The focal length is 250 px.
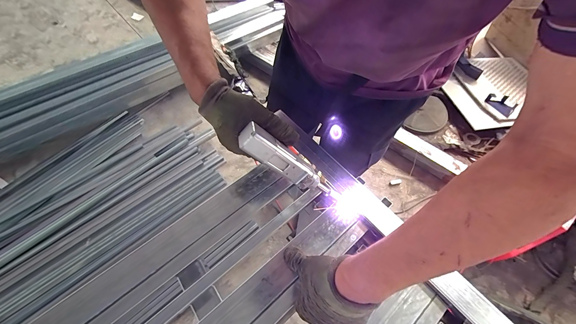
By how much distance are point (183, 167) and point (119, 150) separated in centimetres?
41.0

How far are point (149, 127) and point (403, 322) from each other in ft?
5.19

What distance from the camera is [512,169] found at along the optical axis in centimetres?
21.4

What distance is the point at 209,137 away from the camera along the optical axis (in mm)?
1444

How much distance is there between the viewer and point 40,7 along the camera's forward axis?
192.3 cm

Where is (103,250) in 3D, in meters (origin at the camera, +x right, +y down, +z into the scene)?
(-0.806, 0.387, 1.086)

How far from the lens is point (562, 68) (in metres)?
0.19

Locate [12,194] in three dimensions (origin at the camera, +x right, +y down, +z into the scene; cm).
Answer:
(-129.0, 15.3, 116.7)

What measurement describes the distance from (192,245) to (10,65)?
7.454 feet

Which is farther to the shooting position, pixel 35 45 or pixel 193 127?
pixel 35 45

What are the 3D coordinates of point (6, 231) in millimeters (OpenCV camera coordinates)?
(-1208, 299, 1069)

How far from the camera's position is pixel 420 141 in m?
1.44

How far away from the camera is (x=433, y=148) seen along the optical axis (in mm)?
1437

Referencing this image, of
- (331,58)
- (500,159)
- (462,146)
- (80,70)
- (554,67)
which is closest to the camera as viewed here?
(554,67)

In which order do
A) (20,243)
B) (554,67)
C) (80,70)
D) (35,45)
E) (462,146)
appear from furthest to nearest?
1. (35,45)
2. (462,146)
3. (80,70)
4. (20,243)
5. (554,67)

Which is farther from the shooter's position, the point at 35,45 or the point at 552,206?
the point at 35,45

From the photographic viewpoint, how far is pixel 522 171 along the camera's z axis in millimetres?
209

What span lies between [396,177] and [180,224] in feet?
4.31

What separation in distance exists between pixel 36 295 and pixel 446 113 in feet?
7.74

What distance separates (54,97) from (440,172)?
2121mm

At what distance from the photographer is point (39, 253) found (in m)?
1.06

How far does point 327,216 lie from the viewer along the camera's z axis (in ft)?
1.56

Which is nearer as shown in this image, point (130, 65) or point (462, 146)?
point (130, 65)
